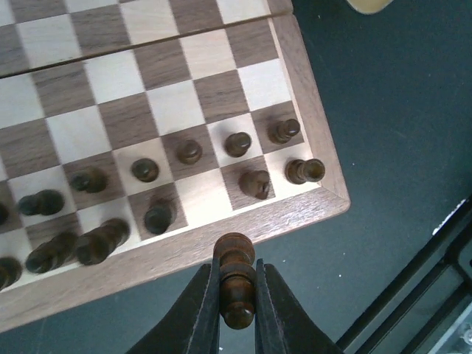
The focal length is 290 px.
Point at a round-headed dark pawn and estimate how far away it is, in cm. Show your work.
Pixel: (238, 143)
Endpoints: (229, 136), (245, 152)
Span in the image = √((245 − 229)² + (152 − 136)²) = 23 px
Physical span ≈ 1.4 cm
Distance = focal length × physical span ÷ span in the image = 290 × 1.4 ÷ 23 = 17.7 cm
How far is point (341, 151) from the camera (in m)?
0.230
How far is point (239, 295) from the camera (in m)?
0.085
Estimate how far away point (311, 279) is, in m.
0.225
